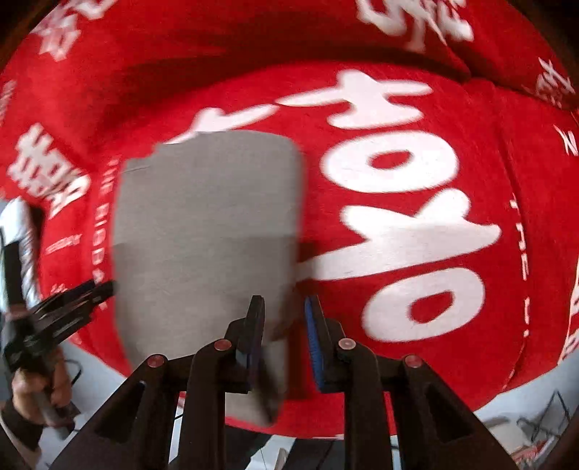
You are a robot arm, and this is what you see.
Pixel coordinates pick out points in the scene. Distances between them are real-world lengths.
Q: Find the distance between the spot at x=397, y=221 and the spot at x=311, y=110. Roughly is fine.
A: 15 centimetres.
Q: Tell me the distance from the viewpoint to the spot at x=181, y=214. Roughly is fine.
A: 18 centimetres.
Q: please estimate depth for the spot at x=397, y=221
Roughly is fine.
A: 18 centimetres.
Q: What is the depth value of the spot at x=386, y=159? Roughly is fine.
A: 19 centimetres.
